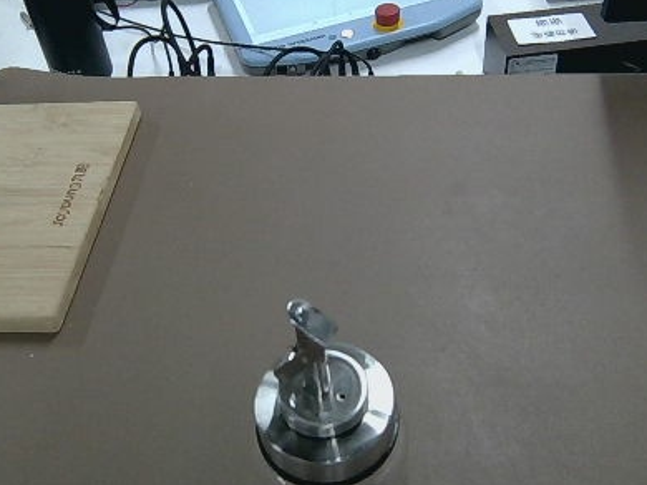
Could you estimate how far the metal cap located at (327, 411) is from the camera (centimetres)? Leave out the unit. 27.1
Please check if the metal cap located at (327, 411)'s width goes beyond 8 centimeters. no
